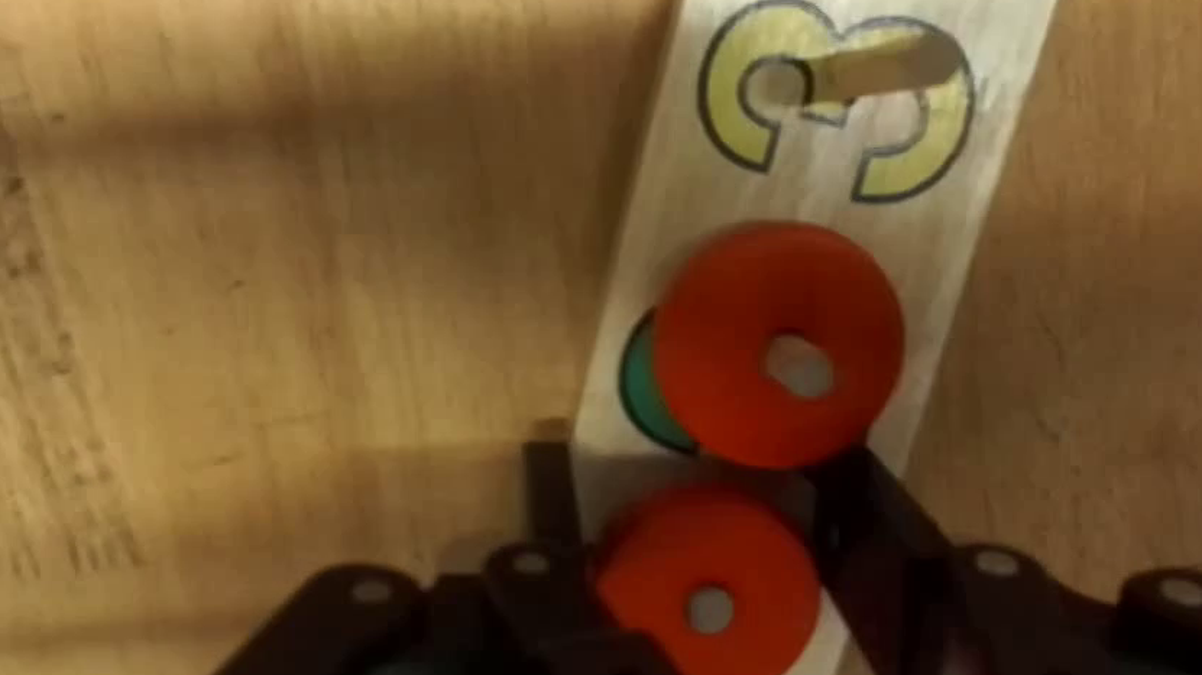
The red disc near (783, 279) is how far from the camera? 154 mm
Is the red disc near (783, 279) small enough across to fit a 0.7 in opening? no
